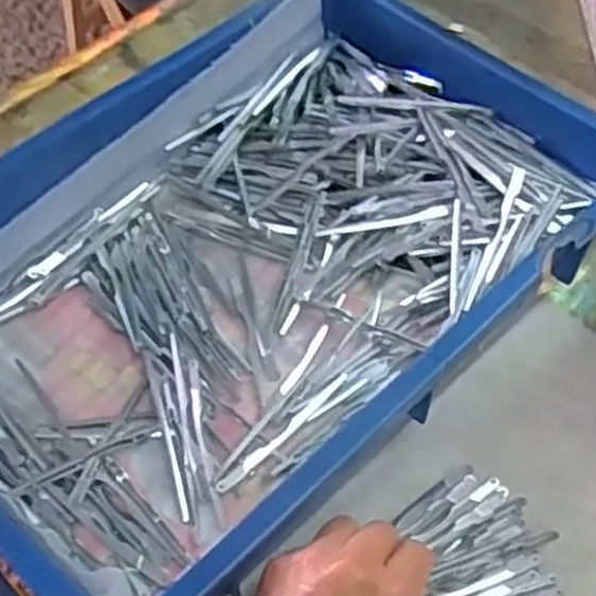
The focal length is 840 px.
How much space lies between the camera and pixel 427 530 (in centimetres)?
43.2

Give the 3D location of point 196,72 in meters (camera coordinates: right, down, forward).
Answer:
(-0.064, -0.141, 0.582)

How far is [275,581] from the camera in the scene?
0.358 meters

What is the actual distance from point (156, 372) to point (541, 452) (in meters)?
0.229

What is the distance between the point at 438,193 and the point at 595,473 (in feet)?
0.653

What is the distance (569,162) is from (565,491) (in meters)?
0.222

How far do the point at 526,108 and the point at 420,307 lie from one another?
154mm

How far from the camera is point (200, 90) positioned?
58.6 centimetres

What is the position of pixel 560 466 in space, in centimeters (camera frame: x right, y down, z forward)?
(15.2, 9.7, 46.6)

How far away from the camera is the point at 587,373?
1.650ft

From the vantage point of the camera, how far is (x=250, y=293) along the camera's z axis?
1.775 feet

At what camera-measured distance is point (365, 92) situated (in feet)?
1.909

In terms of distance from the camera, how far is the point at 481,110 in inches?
22.84

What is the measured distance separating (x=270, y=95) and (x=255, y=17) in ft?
0.160

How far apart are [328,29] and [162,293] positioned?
241mm

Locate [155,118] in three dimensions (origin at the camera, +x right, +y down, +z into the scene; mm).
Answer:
(-91, -111, 575)

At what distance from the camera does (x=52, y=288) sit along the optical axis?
53.5cm

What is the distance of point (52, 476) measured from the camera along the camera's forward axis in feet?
1.458
